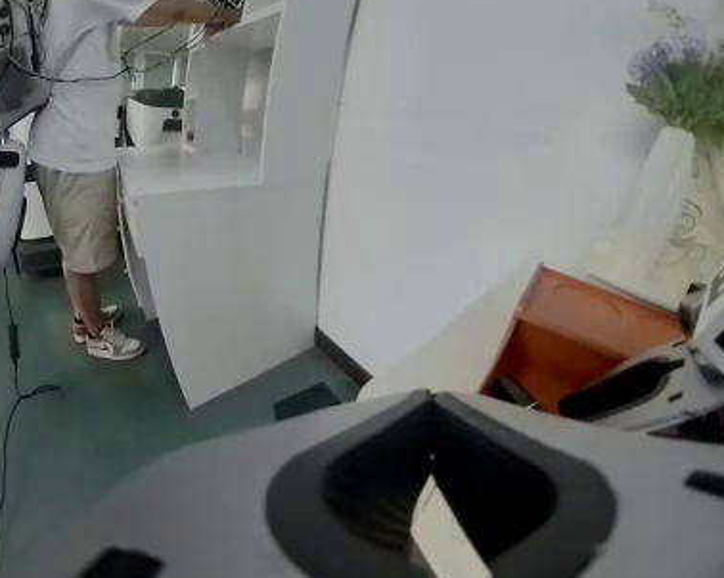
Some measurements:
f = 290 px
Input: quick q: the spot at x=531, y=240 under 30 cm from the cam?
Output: No.
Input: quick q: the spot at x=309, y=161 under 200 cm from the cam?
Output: Yes.
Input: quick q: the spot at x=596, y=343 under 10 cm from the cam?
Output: No.
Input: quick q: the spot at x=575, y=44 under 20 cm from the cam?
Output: No.
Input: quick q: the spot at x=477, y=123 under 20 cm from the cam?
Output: No.
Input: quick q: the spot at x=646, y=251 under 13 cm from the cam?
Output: No.
